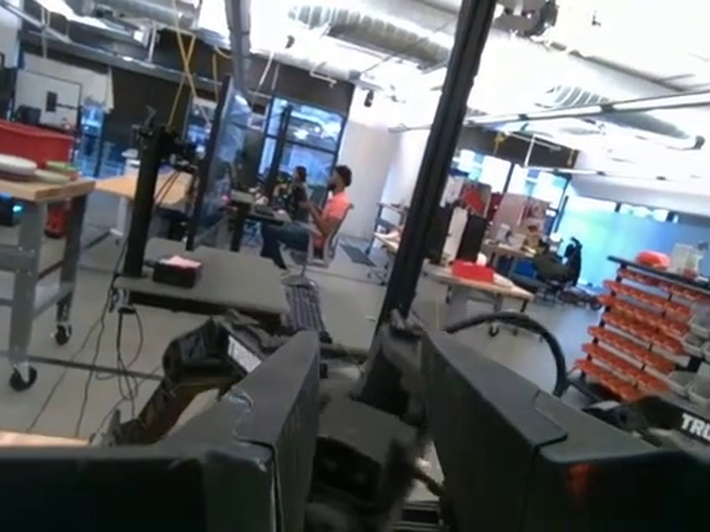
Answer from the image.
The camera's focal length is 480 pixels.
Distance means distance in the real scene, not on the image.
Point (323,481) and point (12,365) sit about 2.634 m from each other.
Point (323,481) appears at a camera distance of 0.281 m.
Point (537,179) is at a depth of 6.182 m.
